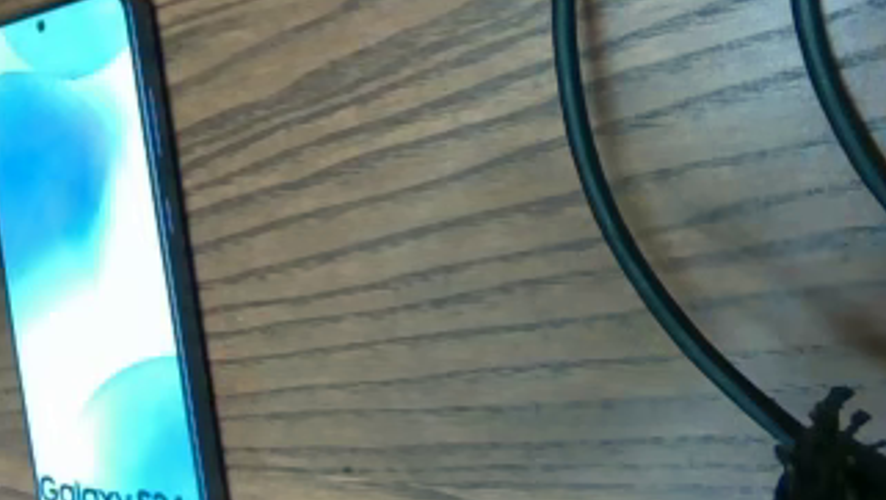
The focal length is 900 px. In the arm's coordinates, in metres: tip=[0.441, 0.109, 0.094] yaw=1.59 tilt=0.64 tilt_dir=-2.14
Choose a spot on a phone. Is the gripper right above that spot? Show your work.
Phone: pixel (67, 62)
Going straight down, the gripper lands at: (618, 276)
Offset right in the picture ≈ -0.154 m
Offset up in the picture ≈ 0.042 m
Picture right, in the arm's axes = (cos(yaw), sin(yaw)) = (cos(1.59), sin(1.59)) = (-0.019, 1.000)
Picture up, in the arm's axes = (-sin(yaw), cos(yaw)) = (-1.000, -0.019)
Move = offset right × picture right + offset up × picture up = -0.154 × (-0.019, 1.000) + 0.042 × (-1.000, -0.019) = (-0.039, -0.155) m
Target = tip + move = (0.441, 0.109) + (-0.039, -0.155) = (0.402, -0.046) m
Distance to move = √((-0.039)² + (-0.155)²) = 0.160 m
Lined up (within 0.02 m)? 0.160 ≥ 0.02, so no
